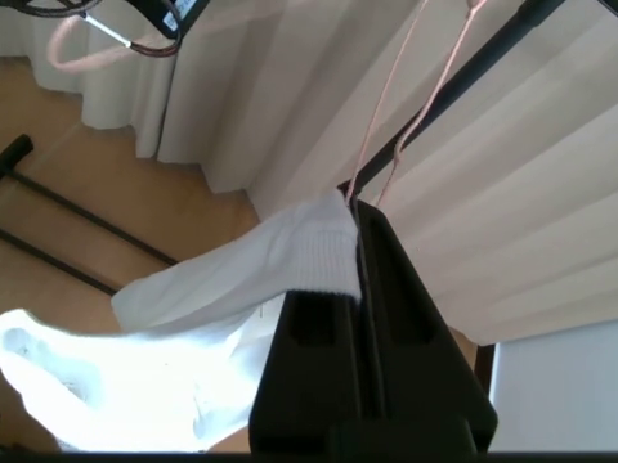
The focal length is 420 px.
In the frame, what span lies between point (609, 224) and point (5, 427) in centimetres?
146.7

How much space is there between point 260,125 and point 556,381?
1.175 m

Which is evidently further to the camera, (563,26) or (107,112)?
(107,112)

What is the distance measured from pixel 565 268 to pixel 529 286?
0.138 m

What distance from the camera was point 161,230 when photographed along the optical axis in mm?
1298

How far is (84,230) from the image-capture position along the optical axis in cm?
120.4

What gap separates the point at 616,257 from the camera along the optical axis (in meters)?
1.007

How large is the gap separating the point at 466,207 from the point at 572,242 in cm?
27.0

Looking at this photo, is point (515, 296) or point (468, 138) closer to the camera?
point (468, 138)

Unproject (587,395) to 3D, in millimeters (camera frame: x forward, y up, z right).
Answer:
(1163, -465, 790)

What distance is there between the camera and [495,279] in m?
1.260

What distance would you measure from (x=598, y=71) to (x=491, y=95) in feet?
0.566

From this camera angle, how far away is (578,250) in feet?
3.393

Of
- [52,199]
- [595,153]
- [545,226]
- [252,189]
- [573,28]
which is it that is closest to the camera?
[573,28]

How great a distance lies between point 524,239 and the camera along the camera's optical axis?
1078mm

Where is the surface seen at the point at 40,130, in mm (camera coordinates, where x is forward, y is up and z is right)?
(1262, 306, -812)

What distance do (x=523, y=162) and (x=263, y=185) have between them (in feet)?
2.486

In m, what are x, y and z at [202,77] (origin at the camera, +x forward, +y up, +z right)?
(1.037, 0.383, -0.263)

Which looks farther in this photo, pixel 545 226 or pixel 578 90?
pixel 545 226

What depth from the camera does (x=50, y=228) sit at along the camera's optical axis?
1.170m

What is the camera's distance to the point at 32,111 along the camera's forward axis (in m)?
1.275

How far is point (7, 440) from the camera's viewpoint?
0.959 metres

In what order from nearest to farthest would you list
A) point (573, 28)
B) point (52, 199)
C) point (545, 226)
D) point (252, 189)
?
point (573, 28)
point (545, 226)
point (52, 199)
point (252, 189)
